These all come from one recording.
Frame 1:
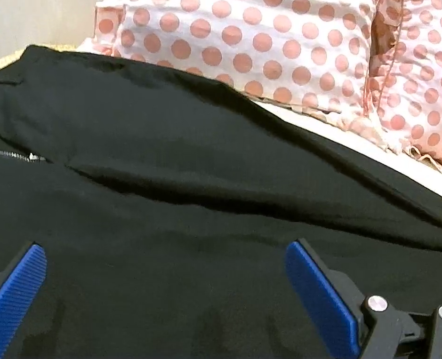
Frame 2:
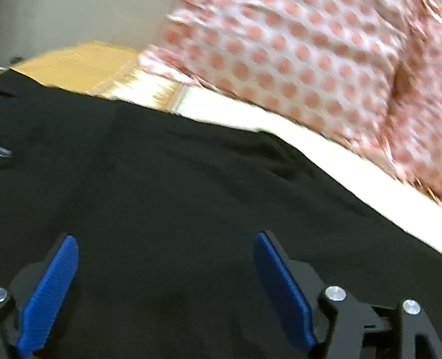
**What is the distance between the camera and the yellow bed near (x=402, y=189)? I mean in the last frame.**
46.1 centimeters

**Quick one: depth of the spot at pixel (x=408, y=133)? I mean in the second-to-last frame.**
44.0 centimeters

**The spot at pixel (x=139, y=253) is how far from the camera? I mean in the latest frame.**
14.7 centimeters

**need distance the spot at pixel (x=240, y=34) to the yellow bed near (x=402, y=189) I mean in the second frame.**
40.1 centimeters

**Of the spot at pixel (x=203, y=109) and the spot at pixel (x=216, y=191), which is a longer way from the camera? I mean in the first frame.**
the spot at pixel (x=203, y=109)

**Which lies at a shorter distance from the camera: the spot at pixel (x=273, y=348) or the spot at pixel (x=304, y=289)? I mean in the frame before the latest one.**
the spot at pixel (x=304, y=289)

